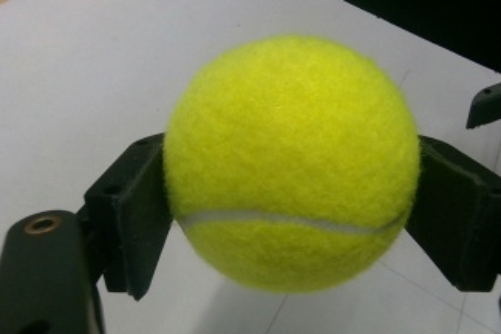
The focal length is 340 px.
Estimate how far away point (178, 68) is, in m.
0.26
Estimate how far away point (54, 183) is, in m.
0.19
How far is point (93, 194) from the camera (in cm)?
7.5
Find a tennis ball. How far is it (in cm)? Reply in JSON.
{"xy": [293, 141], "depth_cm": 7.3}
